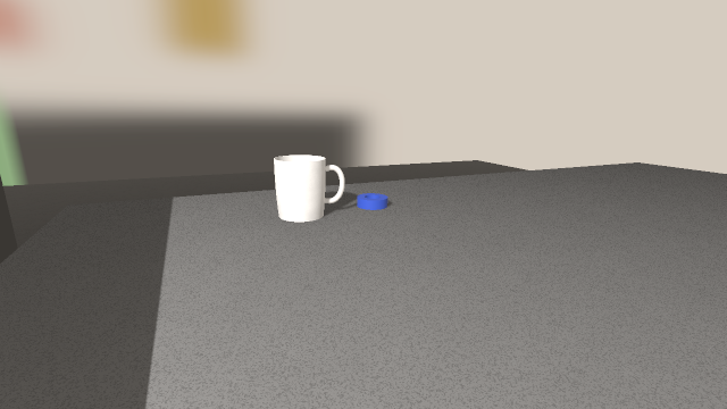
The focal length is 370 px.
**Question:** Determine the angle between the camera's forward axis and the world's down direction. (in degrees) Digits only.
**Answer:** 75

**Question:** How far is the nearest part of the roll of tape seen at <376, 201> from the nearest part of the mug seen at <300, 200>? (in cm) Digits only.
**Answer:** 5.2

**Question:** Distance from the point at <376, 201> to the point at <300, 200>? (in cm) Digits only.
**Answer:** 16.2

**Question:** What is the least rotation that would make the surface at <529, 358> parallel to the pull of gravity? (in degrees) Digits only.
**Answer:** 90

